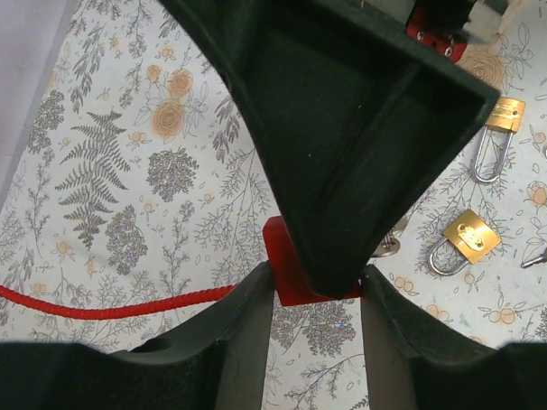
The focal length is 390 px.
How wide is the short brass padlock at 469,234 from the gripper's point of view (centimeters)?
3.7
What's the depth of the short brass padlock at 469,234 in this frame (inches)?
12.7
